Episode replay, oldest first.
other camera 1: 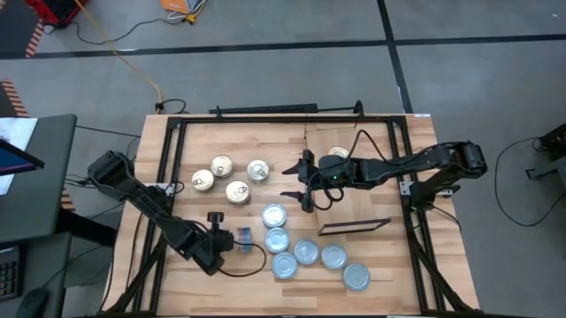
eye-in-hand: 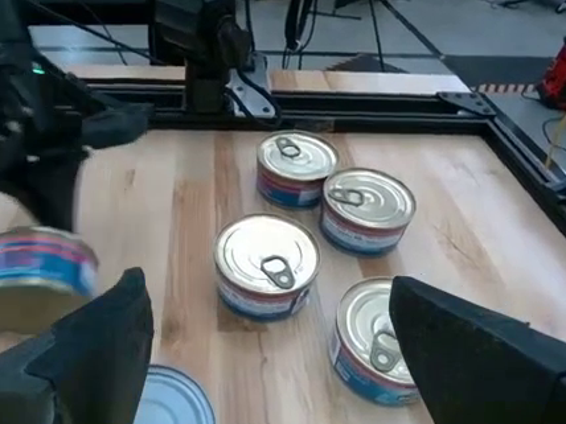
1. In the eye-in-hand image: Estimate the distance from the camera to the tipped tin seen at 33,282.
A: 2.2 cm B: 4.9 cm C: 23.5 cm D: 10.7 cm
C: 23.5 cm
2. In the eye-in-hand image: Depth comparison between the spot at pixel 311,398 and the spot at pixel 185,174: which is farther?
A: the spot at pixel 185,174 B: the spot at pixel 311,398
A: the spot at pixel 185,174
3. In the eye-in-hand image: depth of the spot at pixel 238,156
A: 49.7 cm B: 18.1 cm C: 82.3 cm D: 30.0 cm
A: 49.7 cm
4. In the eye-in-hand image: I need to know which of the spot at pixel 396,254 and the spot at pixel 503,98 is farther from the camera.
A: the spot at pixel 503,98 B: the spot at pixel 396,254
A: the spot at pixel 503,98
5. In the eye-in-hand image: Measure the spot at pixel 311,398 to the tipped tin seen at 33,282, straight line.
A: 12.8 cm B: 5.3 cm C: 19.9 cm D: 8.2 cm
C: 19.9 cm
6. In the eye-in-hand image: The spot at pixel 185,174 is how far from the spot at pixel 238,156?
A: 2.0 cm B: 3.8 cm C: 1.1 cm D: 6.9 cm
D: 6.9 cm
